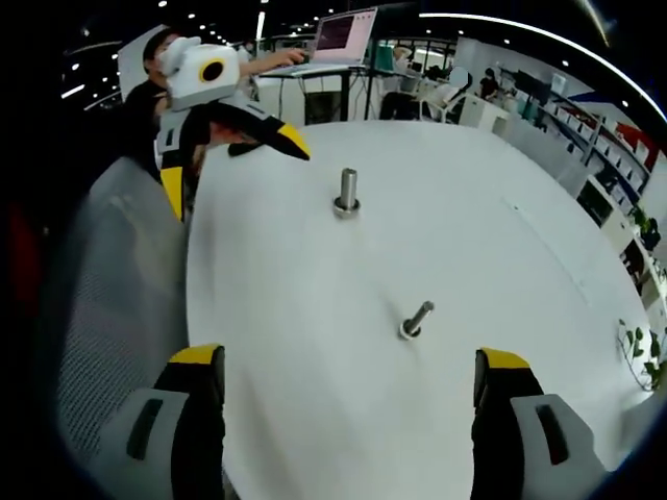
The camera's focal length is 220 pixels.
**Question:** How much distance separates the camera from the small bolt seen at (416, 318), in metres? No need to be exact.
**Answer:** Depth: 0.17 metres.

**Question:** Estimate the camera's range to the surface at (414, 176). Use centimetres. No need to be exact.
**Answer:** Maybe 39 centimetres.

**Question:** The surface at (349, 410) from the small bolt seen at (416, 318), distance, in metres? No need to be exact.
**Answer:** 0.10 metres

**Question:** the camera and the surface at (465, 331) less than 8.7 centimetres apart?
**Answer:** No.

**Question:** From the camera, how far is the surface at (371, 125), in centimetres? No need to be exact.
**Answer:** 57 centimetres from the camera.

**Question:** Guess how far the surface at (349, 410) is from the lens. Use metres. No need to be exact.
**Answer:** Estimated at 0.15 metres.

